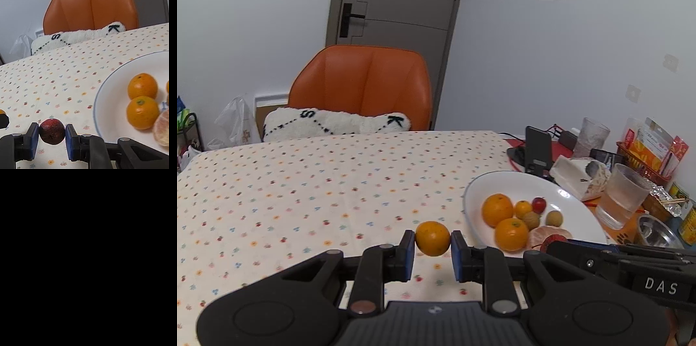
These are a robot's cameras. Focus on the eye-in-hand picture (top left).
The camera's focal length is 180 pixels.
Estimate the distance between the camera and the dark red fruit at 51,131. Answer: About 12.8 centimeters.
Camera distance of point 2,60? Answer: About 184.8 centimeters.
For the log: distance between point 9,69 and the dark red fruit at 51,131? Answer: About 41.5 centimeters.
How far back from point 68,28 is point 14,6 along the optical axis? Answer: About 71.0 centimeters.
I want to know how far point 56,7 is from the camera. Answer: About 78.5 centimeters.
